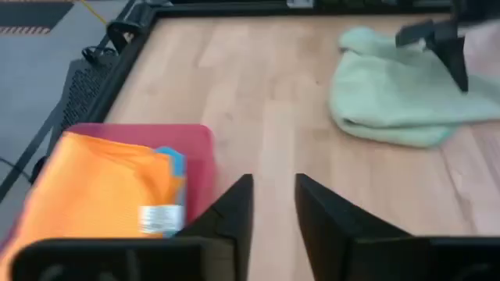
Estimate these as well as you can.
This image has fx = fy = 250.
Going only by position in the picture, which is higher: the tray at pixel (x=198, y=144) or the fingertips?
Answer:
In the picture, the tray at pixel (x=198, y=144) appears higher than the fingertips.
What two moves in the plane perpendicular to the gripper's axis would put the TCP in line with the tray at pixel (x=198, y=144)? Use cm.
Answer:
It's 7.1 cm to the left and 4.5 cm down in the gripper's frame.
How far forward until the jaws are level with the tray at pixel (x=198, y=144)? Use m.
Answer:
Still 0.173 m.
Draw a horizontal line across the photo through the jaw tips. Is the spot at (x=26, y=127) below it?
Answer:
No.
